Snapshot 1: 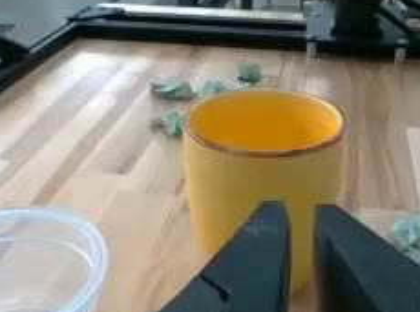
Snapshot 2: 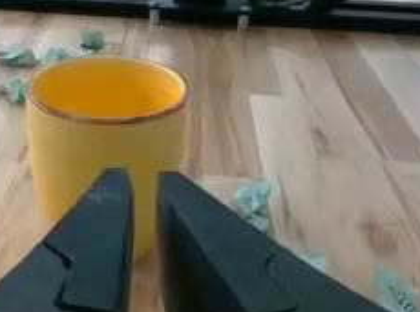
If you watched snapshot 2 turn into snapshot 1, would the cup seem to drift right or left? Right.
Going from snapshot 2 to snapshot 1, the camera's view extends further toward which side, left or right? Left.
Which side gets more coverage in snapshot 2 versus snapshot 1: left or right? Right.
